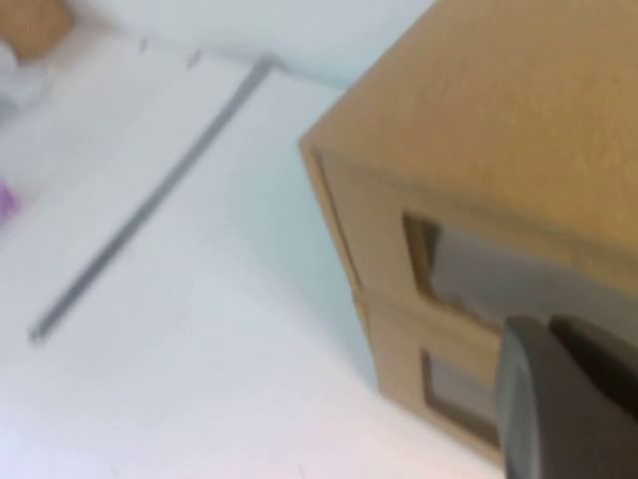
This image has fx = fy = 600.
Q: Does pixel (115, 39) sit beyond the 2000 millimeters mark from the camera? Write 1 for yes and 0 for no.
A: 0
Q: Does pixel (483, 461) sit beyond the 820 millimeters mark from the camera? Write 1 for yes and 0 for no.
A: 0
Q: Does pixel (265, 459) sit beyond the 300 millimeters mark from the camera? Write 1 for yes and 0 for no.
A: 1
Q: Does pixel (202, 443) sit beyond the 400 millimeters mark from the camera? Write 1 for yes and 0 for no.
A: 1
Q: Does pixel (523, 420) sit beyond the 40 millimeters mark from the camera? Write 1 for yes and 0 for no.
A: 1
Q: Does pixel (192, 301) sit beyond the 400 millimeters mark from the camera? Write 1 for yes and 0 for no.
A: 1
